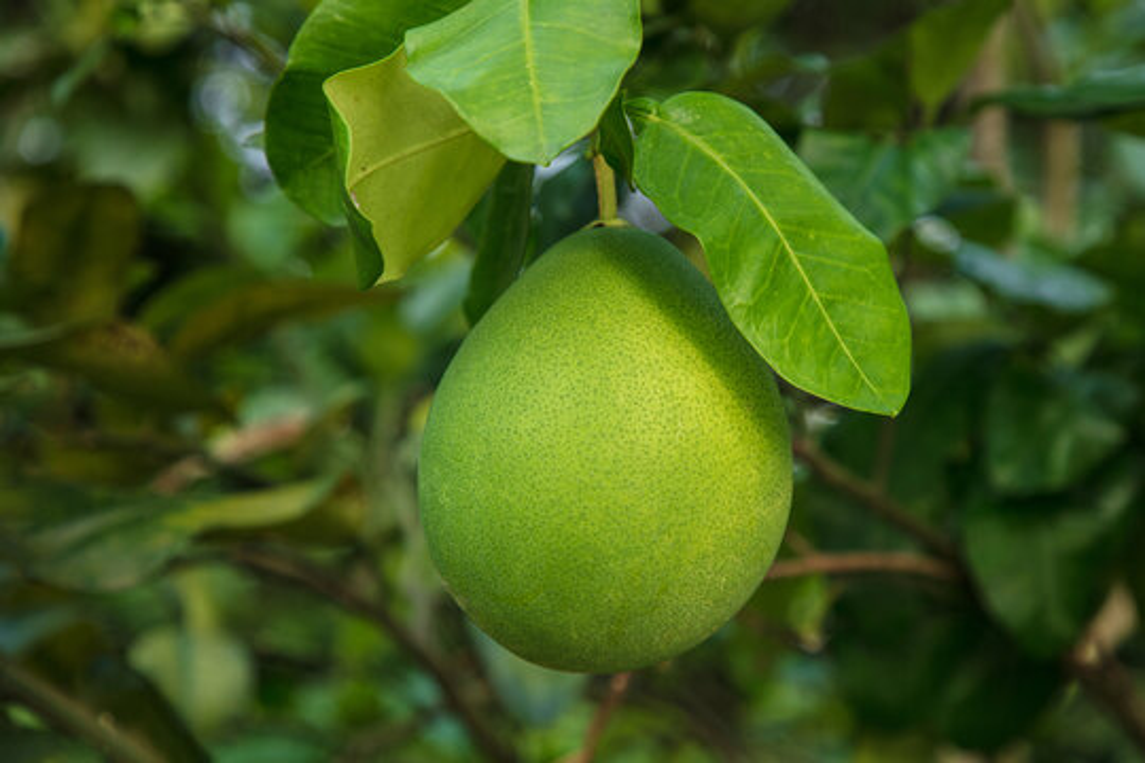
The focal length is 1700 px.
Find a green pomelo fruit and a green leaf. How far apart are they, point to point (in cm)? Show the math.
Green pomelo fruit: at (605, 458), depth ≈ 59.3 cm
Green leaf: at (779, 251), depth ≈ 59.4 cm
Offset across the image ≈ 9.5 cm
Depth offset = 59.4 - 59.3 = 0.1 cm
Straight-line distance = √(offset across the image² + depth offset²) = √(9.5² + 0.1²) = 9.5 cm
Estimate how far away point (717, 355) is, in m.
0.629
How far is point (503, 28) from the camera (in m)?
0.568
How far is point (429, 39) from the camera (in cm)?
57.4
